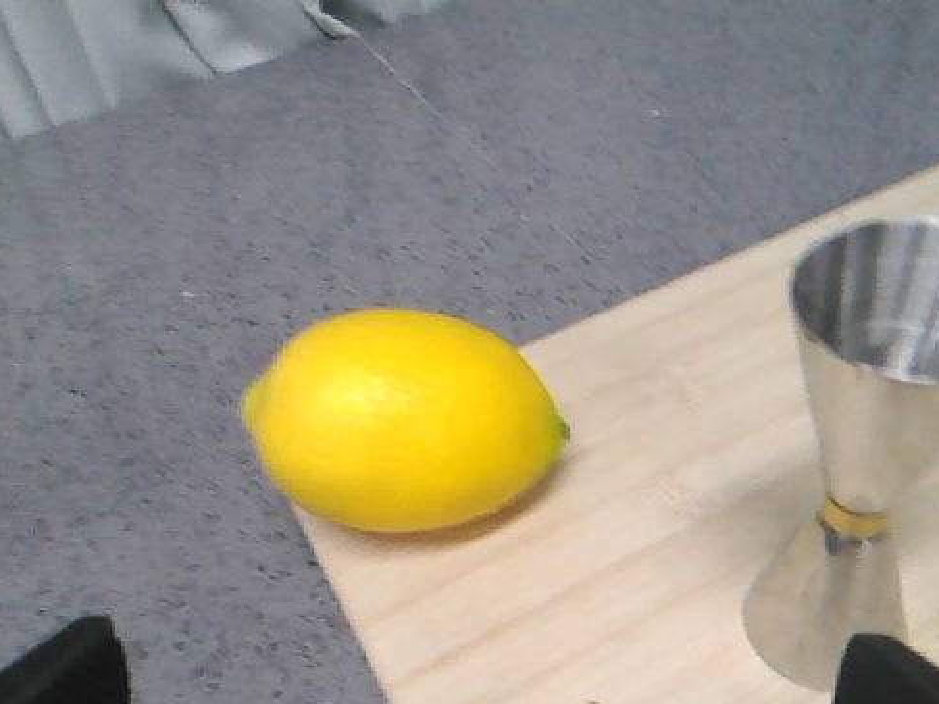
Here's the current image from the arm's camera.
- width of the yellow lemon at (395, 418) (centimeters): 7.7
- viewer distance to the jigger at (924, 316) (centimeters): 18.8
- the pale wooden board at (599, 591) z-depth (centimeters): 26.7
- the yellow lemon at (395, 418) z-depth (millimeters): 246
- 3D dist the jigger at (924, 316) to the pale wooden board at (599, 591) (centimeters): 11.8
